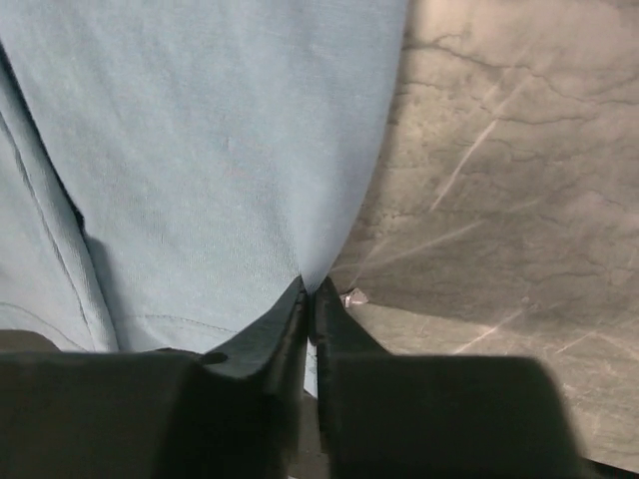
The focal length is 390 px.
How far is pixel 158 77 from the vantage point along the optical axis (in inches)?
4.45

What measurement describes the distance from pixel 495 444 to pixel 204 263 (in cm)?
14.6

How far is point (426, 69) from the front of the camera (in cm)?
9.4

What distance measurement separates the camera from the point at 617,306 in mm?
123

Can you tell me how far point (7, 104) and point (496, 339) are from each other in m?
0.187

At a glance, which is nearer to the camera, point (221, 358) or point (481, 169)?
point (221, 358)

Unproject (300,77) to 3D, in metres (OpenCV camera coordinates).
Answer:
(-0.007, -0.042, 0.102)

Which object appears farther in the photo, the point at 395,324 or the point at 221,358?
the point at 395,324

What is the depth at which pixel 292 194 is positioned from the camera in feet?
0.415

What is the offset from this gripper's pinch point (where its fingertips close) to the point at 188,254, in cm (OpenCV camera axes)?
(-5.1, -1.1, 1.0)

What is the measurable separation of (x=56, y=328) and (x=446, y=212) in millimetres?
212

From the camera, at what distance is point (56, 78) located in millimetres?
120

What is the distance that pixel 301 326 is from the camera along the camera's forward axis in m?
0.105

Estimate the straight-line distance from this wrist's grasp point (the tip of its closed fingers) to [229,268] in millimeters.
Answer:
36

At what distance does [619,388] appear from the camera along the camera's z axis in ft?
0.477

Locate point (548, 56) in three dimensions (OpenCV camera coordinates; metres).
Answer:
(0.049, -0.040, 0.086)

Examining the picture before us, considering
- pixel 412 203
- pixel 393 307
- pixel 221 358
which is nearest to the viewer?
pixel 221 358

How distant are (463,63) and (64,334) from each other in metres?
0.232

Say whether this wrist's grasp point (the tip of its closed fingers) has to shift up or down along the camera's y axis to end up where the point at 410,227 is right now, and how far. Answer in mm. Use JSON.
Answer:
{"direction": "up", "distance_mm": 22}

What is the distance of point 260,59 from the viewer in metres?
0.102

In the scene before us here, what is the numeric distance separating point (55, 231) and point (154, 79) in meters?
0.085

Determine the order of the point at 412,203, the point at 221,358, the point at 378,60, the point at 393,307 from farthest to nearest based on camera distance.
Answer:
the point at 393,307
the point at 412,203
the point at 378,60
the point at 221,358

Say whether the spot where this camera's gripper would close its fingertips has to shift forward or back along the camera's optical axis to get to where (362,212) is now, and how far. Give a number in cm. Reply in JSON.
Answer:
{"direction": "back", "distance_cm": 2.5}

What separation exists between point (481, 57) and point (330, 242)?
71 millimetres

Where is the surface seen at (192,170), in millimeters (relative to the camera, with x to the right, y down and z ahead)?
(-46, -23, 132)

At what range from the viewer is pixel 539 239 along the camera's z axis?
11.5 cm
